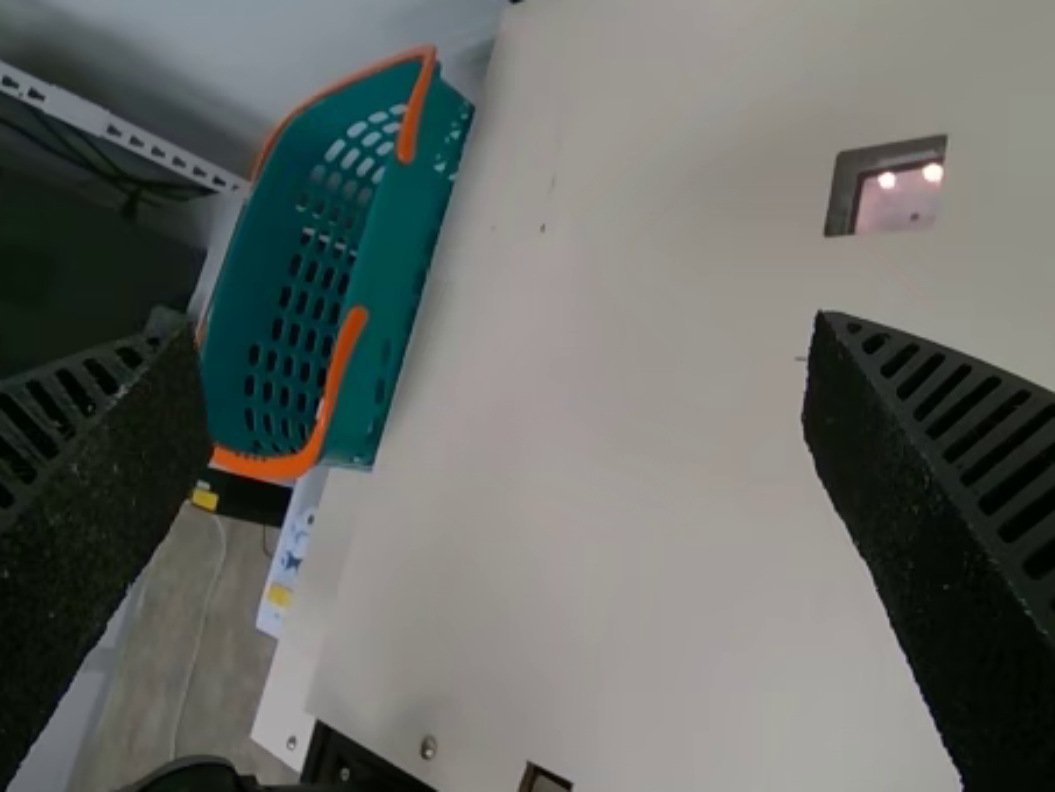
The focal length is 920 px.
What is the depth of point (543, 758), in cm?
51.6
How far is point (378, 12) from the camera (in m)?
0.99
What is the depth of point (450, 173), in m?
0.78
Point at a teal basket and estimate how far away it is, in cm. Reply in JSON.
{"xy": [320, 285], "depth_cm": 94.0}
